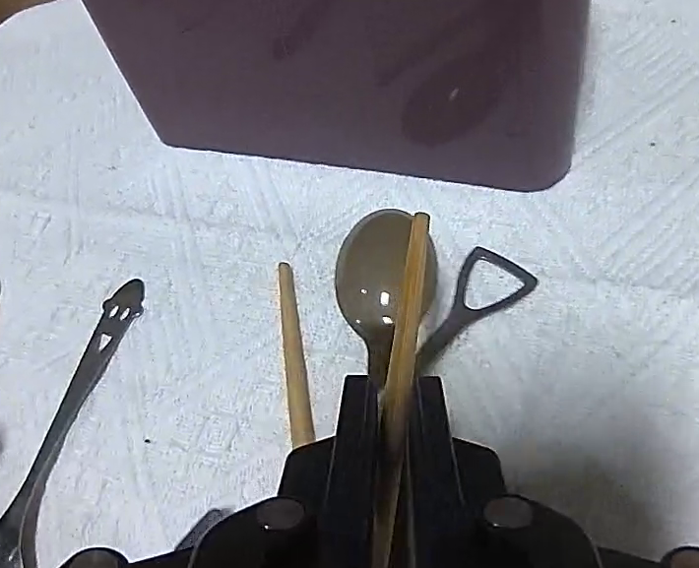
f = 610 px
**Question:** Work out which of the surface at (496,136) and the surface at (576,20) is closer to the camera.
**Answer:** surface at (576,20)

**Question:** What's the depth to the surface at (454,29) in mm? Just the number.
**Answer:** 155

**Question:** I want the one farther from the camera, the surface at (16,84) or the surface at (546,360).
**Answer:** surface at (16,84)

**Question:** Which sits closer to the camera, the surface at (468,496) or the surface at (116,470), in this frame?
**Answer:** surface at (468,496)

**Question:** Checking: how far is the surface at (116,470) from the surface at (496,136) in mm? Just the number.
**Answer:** 159

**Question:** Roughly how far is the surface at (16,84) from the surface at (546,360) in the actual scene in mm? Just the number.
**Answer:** 348

